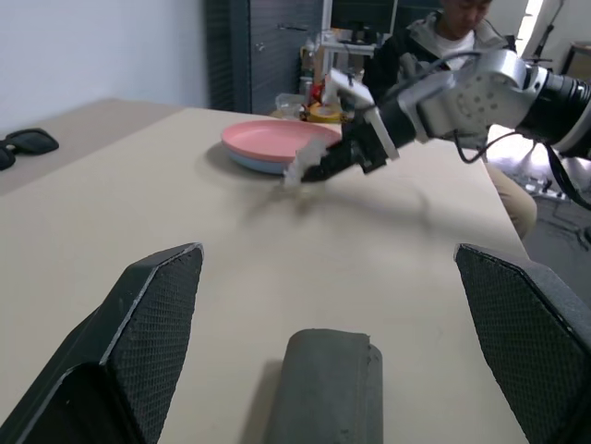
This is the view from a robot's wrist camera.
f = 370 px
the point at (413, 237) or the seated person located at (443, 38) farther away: the seated person located at (443, 38)
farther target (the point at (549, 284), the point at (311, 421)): the point at (311, 421)
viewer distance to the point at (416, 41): 126.9 cm
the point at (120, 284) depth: 7.2 cm
